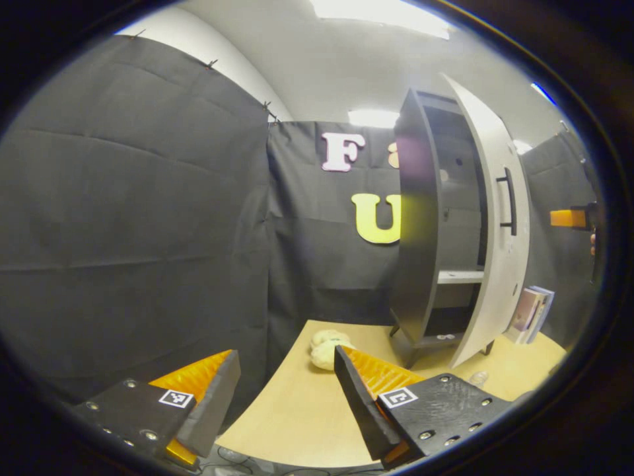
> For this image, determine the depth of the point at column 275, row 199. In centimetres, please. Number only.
93.2
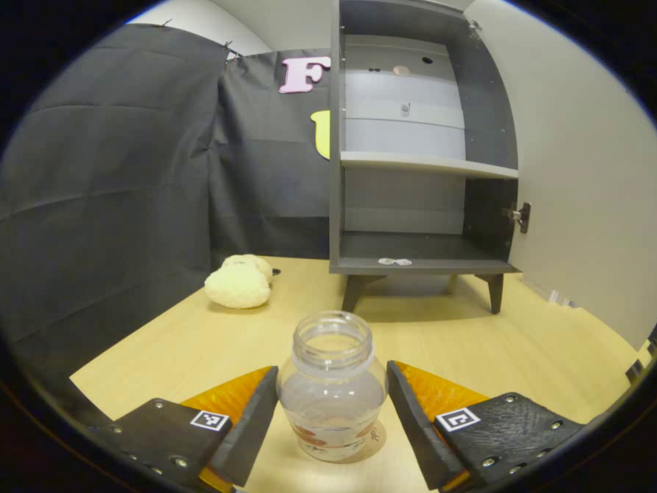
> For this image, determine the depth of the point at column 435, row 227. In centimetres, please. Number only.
37.5
